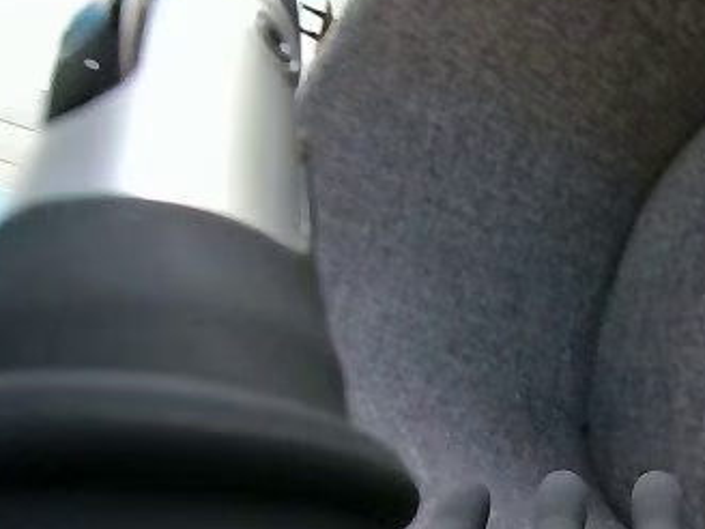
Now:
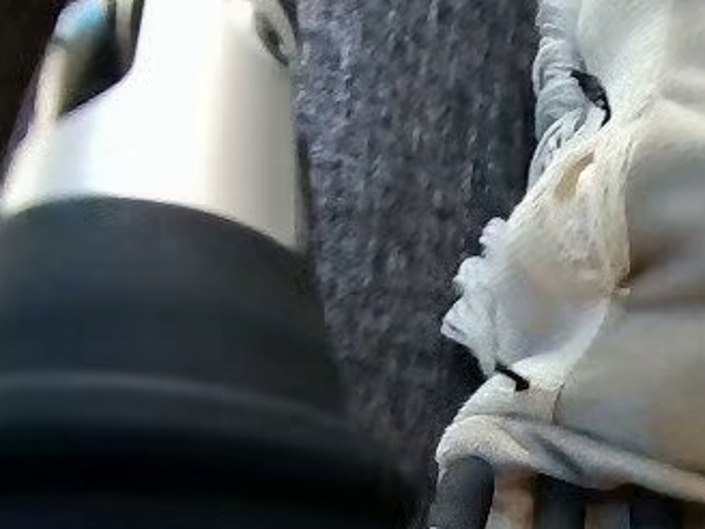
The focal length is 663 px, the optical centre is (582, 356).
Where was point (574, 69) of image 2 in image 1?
out of view
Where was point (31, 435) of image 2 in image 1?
on the gripper
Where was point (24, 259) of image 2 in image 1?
on the gripper
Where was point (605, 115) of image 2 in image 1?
out of view
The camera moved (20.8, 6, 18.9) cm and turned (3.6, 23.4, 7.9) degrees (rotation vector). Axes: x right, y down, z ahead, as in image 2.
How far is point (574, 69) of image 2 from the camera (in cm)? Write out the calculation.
In image 1: out of view, so can't triangulate
Estimated depth ≈ 18.6 cm
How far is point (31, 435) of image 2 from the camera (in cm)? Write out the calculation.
In image 1: it moves with the camera, so can't triangulate
Estimated depth ≈ 4.4 cm
